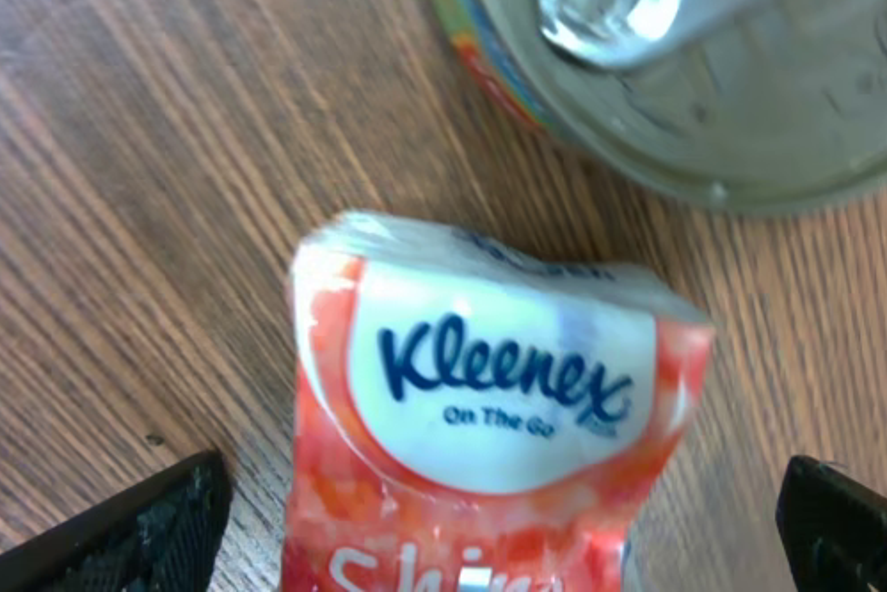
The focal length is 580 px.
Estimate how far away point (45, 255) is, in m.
0.08
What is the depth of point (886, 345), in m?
0.12
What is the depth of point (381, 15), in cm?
8.0
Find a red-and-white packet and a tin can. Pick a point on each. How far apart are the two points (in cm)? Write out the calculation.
Red-and-white packet: at (500, 368), depth: about 6.7 cm
Tin can: at (765, 112), depth: about 6.4 cm
Offset across the image: about 4.1 cm
Depth offset = 6.7 - 6.4 = 0.3 cm
Distance = sqrt(offset across the image^2 + depth offset^2) = sqrt(4.1^2 + 0.3^2) = 4.1 cm
